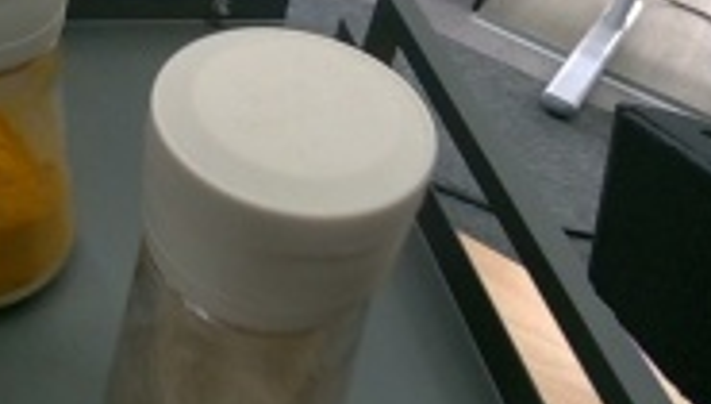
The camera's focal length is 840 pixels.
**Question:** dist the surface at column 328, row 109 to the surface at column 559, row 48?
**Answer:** 188 cm

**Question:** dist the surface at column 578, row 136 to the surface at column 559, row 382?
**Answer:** 142 cm

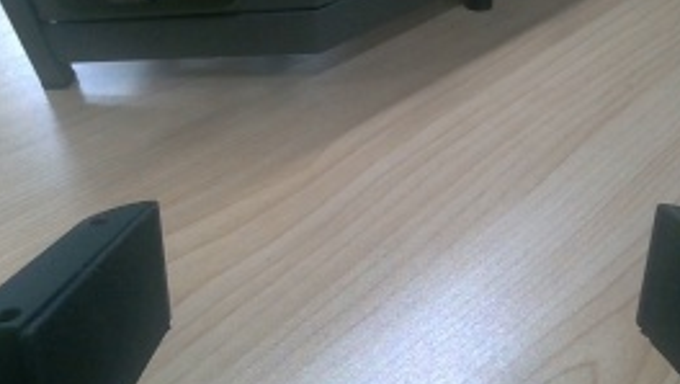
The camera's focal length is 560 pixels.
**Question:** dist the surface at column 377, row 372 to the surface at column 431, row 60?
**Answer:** 17 cm

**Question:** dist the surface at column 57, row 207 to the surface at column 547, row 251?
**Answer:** 17 cm

